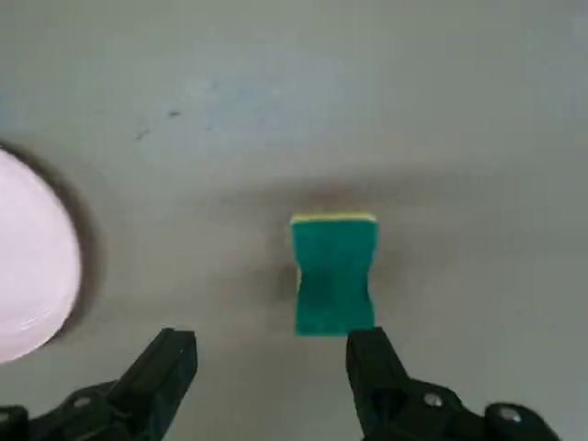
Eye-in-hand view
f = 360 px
### How far back from the lens is point x=344, y=155? Report lengths in centimeters.
Maybe 29.5 centimetres.

### What's the distance from my viewpoint to point x=211, y=374? Report lengths in centimeters.
Around 33.8 centimetres.

### Guess how far point x=507, y=121 is from the lens. Report lengths in centimeters.
The camera is 28.8 centimetres from point x=507, y=121.

### How far from point x=70, y=227 is point x=507, y=121? Report lengths in centimeters.
roughly 37.0 centimetres

